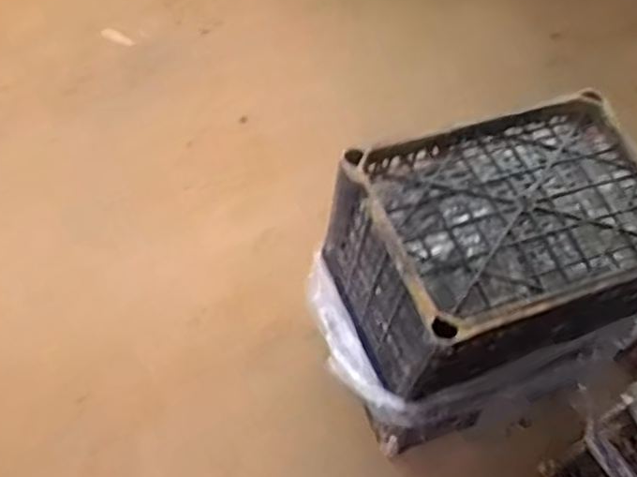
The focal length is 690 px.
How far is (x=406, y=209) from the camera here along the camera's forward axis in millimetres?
986

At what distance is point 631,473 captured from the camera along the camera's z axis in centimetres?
105.3

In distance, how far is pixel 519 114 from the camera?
108.4 centimetres

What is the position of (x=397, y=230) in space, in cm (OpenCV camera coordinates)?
(11.3, -1.2, 97.9)

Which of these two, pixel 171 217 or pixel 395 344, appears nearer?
pixel 395 344

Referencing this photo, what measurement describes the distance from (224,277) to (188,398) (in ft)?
0.893

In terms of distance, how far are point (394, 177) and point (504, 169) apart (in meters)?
0.164

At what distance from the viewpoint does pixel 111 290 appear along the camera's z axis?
148.1 centimetres

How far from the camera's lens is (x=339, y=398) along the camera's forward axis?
1331mm

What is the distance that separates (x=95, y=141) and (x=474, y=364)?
1062 mm

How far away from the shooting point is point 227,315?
4.656 feet

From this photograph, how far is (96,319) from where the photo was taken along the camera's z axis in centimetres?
143.8

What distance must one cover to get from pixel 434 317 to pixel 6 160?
3.821ft

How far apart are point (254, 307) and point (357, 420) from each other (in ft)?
1.010

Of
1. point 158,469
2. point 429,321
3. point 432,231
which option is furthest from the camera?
point 158,469

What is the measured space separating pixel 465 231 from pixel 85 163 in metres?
1.016

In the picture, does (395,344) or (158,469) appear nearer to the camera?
(395,344)

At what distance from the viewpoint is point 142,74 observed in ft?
5.833

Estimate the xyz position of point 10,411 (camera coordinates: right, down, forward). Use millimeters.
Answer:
(-572, 322, 1276)

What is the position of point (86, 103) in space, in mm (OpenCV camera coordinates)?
(-574, -333, 1731)

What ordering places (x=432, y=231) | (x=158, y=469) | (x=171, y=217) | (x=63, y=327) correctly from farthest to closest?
(x=171, y=217)
(x=63, y=327)
(x=158, y=469)
(x=432, y=231)

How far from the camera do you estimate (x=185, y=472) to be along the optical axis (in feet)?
4.118

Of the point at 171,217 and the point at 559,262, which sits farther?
the point at 171,217
